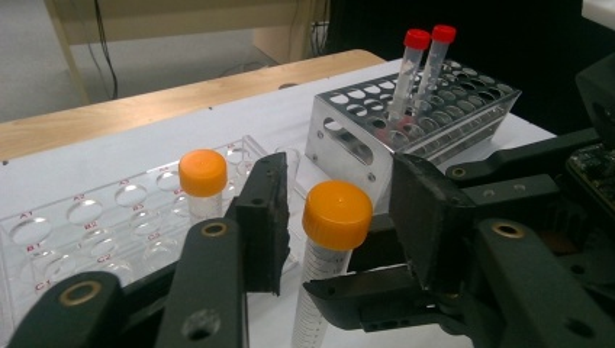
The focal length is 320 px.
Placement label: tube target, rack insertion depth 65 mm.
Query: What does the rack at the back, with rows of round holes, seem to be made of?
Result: Shiny metal
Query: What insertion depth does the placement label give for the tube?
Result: The label gives an insertion depth of 65 mm.
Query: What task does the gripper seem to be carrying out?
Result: It seems to be picking up or placing a capped tube.
Query: Range to the orange cap seen at 337,213, in millimeters? No need to be exact. Spell it out.
Result: Ninety-four millimetres.
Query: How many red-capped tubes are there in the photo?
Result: There are two red-capped tubes.
